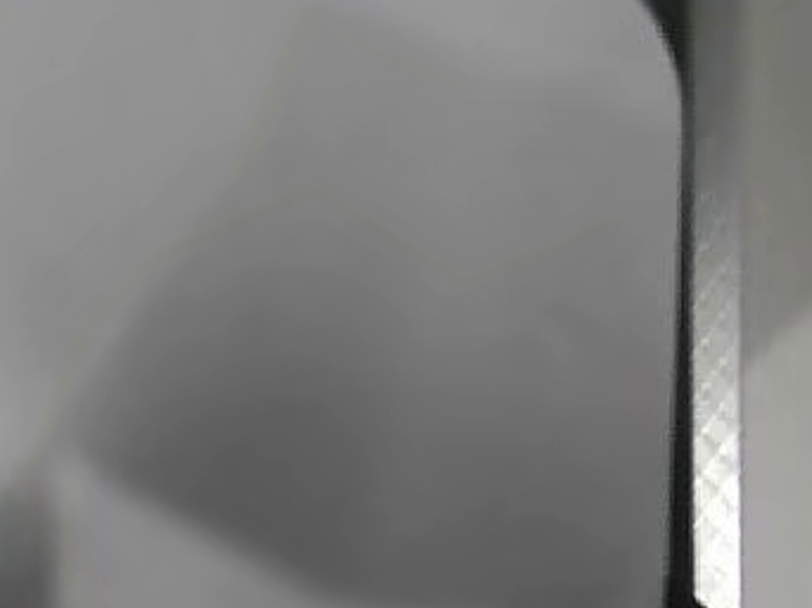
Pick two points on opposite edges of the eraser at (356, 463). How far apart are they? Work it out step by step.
Real span ≈ 5.2 cm
Endpoints: (24, 463), (668, 463)
Apparent span = 668 − 24 = 644 px
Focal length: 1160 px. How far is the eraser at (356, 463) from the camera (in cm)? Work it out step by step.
Depth = focal length × real span ÷ apparent span = 1160 × 5.2 ÷ 644 = 9.4 cm
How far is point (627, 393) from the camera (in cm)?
9.2
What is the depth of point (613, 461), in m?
0.09
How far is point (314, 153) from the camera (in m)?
0.09
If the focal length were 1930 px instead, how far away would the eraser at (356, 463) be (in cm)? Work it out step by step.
Depth = focal length × real span ÷ apparent span = 1930 × 5.2 ÷ 644 = 15.6 cm
